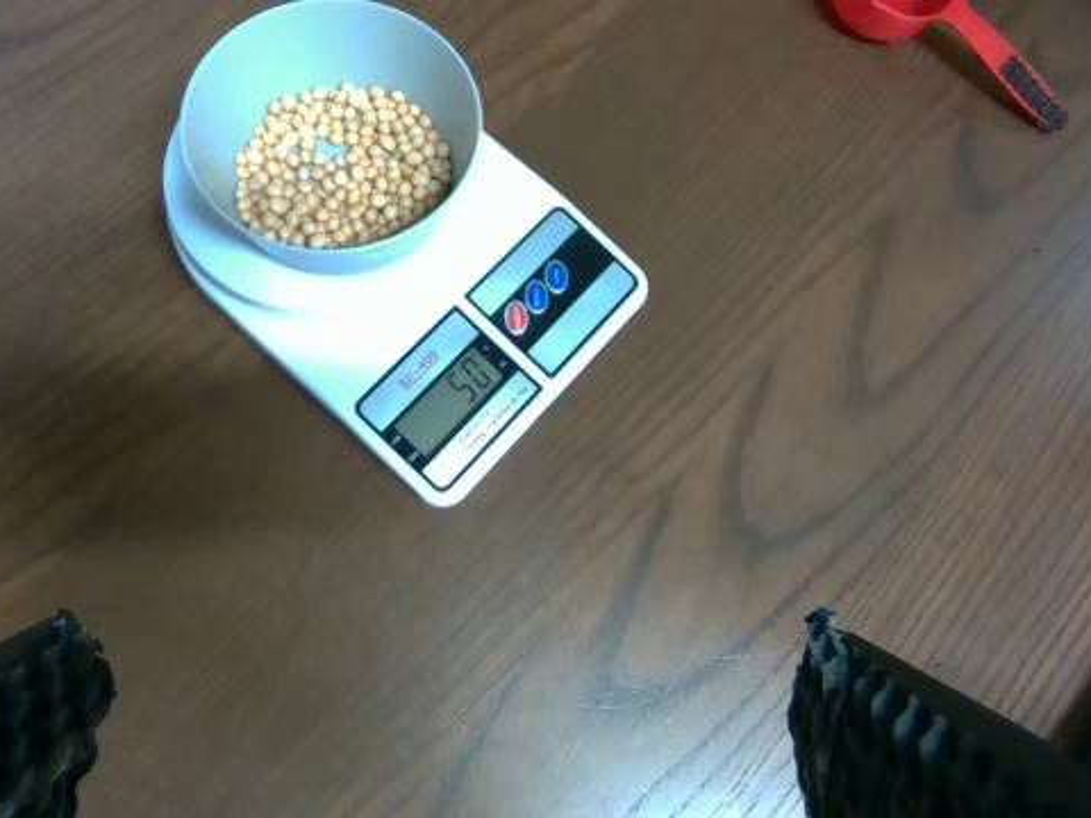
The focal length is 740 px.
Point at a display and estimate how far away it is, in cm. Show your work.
Pixel: (467, 382)
Edge pixels: (410, 440), (488, 362)
Apparent size = √((488 − 410)² + (440 − 362)²) = 110 px
Real size ≈ 5.1 cm
Distance = focal length × real size ÷ apparent size = 740 × 5.1 ÷ 110 = 34.3 cm
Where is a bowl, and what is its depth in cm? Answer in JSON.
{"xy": [317, 44], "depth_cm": 32.6}
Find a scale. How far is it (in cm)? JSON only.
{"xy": [437, 344], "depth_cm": 33.8}
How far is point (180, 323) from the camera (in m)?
0.36
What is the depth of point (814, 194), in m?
0.40
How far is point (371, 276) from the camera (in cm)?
32.5
